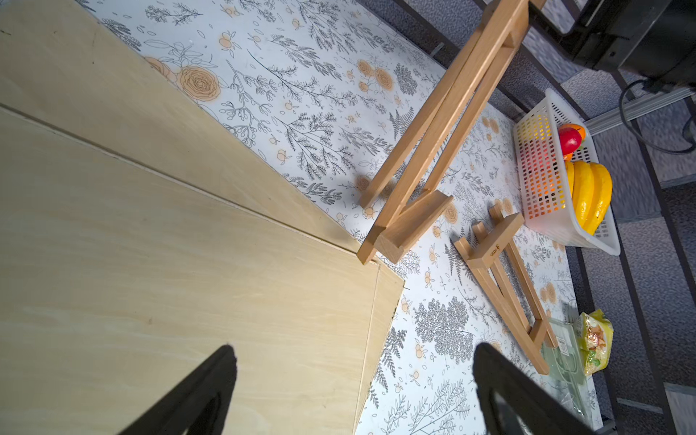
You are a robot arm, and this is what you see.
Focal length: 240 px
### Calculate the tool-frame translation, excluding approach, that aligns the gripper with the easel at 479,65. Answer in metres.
0.106 metres to the right and 0.101 metres up.

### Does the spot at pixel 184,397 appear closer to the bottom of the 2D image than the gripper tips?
Yes.

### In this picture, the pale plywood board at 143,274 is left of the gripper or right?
Left.

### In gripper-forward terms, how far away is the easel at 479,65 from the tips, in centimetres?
17.0 centimetres.

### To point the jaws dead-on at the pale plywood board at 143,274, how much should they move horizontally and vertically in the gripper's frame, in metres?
0.168 metres to the left and 0.040 metres down.

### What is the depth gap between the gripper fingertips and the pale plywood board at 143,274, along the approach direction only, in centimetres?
9.4 centimetres.

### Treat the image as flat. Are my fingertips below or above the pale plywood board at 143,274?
Below.

